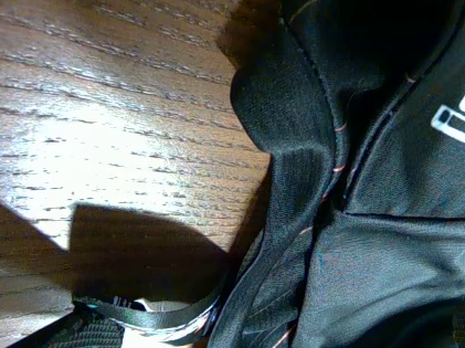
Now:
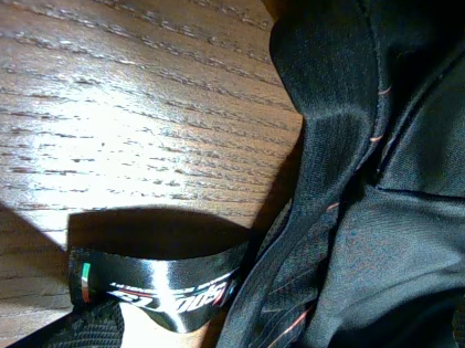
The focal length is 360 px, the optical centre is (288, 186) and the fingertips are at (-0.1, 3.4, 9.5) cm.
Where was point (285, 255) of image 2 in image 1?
[262, 279]
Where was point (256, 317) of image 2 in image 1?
[238, 339]
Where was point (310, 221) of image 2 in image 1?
[284, 246]
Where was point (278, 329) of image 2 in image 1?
out of view
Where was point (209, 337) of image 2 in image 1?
out of view
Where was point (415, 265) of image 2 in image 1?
[393, 281]
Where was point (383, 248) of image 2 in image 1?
[358, 267]
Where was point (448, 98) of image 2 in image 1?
[402, 131]
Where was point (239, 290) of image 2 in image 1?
[219, 316]
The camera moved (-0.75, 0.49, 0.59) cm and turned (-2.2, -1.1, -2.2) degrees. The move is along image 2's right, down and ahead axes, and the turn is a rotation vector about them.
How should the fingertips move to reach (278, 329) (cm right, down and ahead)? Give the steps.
In image 1: out of view, so can't triangulate
Estimated depth ≈ 13.3 cm
Right of the camera = (x - centre x) × depth / focal length = (278 - 288) × 13.3 / 360 = -0.4 cm
Down from the camera = (y - centre y) × depth / focal length = (329 - 186) × 13.3 / 360 = 5.3 cm
From the fingertips = (right, down, depth) - fingertips = (-0.4, 5.3, 13.3) - (-0.1, 3.4, 9.5) = (-0.3, 1.9, 3.8) cm
Would closing now pinch that exact spot? no
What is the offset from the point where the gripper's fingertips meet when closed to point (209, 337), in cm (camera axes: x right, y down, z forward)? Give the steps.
In image 1: out of view, so can't triangulate
Estimated depth ≈ 12.9 cm
Right of the camera = (x - centre x) × depth / focal length = (209 - 288) × 12.9 / 360 = -2.8 cm
Down from the camera = (y - centre y) × depth / focal length = (337 - 186) × 12.9 / 360 = 5.4 cm
From the fingertips = (right, down, depth) - fingertips = (-2.8, 5.4, 12.9) - (-0.1, 3.4, 9.5) = (-2.7, 2.0, 3.4) cm
Would closing now pinch that exact spot? no
